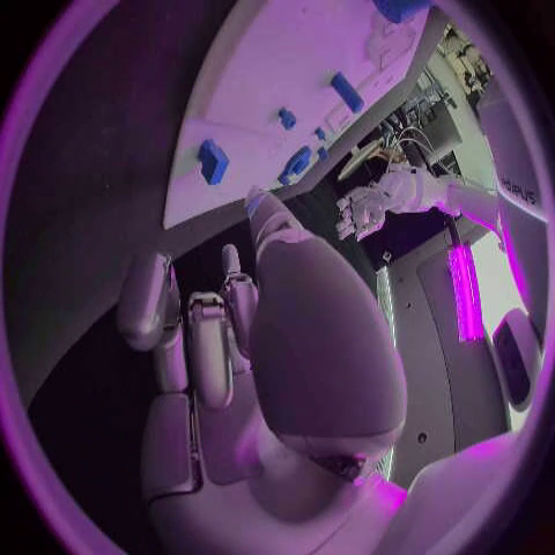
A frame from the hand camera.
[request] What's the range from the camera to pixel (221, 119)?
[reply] It's roughly 8.8 centimeters from the lens.
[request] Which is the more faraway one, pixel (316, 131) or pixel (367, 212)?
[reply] Pixel (367, 212) is more distant.
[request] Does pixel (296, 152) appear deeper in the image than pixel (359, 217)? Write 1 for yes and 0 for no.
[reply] 0
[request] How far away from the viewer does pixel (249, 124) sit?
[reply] 10.8 centimeters or so.
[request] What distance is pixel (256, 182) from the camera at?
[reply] Depth: 23.9 centimeters.
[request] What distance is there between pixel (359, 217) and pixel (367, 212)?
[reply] approx 2.6 centimeters
